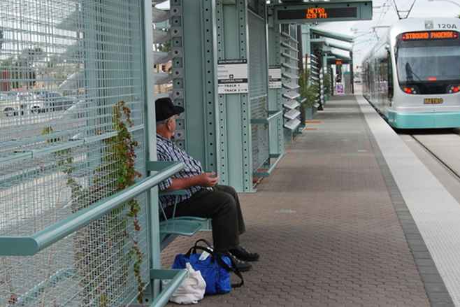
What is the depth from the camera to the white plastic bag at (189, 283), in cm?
529.3
